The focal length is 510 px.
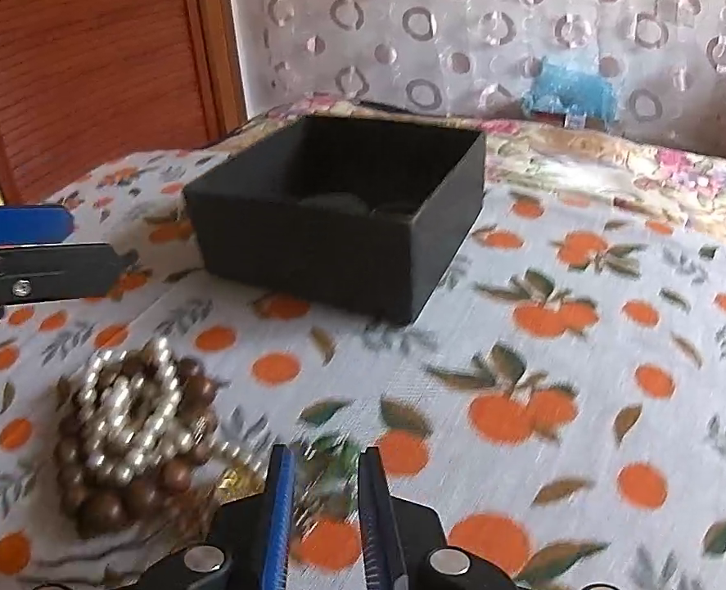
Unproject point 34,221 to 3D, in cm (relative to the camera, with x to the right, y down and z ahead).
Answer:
(-15.1, -3.8, 19.8)

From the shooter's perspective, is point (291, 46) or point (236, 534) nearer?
point (236, 534)

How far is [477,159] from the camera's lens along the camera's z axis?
27.7cm

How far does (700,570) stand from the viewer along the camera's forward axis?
12.6 cm

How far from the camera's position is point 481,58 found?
74.49 inches

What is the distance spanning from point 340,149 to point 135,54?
104.4 centimetres

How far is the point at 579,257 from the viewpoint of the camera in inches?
10.93

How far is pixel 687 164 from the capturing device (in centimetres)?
114.5

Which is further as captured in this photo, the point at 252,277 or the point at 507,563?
the point at 252,277

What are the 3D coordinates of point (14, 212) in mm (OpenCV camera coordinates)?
(-158, -42, 189)

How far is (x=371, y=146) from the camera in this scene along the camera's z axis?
1.056 feet

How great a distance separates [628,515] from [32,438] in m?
0.25

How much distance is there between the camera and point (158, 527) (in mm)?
156

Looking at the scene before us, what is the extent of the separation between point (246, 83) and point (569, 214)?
2.33 meters

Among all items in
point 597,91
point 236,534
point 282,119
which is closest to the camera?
point 236,534

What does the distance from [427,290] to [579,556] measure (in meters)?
0.14

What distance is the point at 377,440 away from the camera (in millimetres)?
185

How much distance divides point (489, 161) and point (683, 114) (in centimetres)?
116.8

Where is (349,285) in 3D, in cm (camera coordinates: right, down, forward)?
(-0.6, -0.4, 23.7)

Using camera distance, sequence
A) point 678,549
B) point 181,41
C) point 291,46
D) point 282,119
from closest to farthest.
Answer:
1. point 678,549
2. point 181,41
3. point 282,119
4. point 291,46

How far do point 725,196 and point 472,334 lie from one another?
1.20 metres

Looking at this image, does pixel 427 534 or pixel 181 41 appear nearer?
pixel 427 534

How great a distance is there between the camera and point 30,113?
0.83 meters
